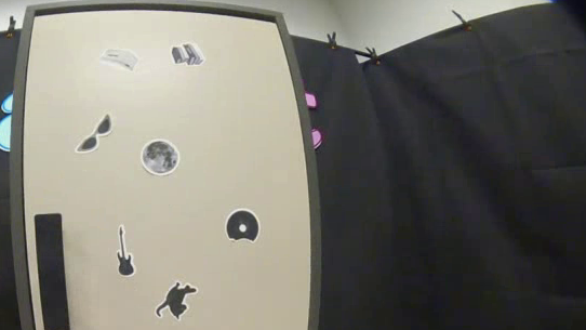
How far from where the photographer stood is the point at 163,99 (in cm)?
39.5

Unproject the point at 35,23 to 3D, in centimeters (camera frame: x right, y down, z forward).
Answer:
(-29.5, -24.9, 35.3)

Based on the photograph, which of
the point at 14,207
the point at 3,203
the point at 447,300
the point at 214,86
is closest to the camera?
the point at 14,207

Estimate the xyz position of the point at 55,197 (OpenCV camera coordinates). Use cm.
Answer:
(-24.1, 2.9, 30.6)

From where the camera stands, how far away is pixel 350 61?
1395mm

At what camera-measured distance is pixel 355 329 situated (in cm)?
115.0

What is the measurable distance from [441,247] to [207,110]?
0.92 m

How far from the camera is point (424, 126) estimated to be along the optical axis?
45.74 inches

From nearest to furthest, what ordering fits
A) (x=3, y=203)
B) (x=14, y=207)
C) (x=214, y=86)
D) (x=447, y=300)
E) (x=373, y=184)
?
1. (x=14, y=207)
2. (x=214, y=86)
3. (x=3, y=203)
4. (x=447, y=300)
5. (x=373, y=184)

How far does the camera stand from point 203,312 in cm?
35.1

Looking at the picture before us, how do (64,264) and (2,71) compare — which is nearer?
(64,264)

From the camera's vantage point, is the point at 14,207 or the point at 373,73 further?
the point at 373,73

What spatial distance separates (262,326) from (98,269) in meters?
0.21

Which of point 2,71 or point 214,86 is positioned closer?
point 214,86

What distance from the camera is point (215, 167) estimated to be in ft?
1.32

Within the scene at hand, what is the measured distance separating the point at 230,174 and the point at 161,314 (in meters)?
0.20

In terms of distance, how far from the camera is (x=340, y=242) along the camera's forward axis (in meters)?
1.20

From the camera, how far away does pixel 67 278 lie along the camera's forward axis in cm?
28.8

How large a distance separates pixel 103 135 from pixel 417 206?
103.4 cm

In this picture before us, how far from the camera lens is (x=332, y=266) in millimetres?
1166

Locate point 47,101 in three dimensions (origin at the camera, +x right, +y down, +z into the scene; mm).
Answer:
(-260, -102, 330)

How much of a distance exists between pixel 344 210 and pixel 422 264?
34.3cm

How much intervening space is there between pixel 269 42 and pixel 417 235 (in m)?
0.88
